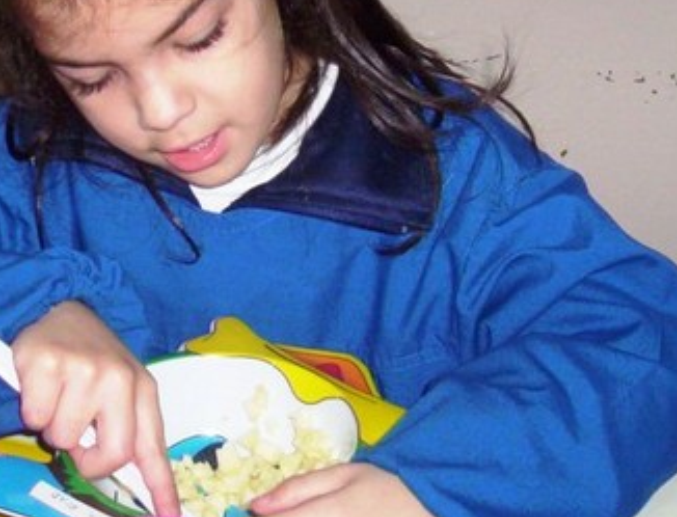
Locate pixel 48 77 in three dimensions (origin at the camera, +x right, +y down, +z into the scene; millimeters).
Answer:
(-215, -134, 965)

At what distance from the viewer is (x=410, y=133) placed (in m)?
0.94

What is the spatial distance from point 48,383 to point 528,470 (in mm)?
287

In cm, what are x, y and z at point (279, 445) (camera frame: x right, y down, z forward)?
(-4, 12, 84)

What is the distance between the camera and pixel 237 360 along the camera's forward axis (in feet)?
2.80

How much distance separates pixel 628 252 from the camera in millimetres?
880

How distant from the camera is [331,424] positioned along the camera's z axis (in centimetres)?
84

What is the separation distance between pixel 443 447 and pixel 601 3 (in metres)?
0.75

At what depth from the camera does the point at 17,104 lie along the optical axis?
3.23ft

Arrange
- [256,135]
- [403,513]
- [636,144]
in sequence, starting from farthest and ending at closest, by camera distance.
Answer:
[636,144] → [256,135] → [403,513]

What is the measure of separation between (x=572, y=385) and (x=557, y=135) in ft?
2.34

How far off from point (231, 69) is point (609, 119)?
2.38 feet

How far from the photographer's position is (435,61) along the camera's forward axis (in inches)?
39.6

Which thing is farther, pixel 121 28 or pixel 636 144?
pixel 636 144

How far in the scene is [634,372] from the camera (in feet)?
2.70

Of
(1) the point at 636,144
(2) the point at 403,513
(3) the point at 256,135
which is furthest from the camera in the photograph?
(1) the point at 636,144

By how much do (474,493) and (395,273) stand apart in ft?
0.83

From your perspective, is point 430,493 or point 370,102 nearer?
point 430,493

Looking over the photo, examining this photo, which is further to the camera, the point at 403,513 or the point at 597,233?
the point at 597,233

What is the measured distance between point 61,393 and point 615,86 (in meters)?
0.83

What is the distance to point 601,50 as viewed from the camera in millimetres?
1404

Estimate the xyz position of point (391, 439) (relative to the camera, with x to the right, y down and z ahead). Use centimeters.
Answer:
(3, 10, 78)

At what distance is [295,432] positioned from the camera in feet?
2.77
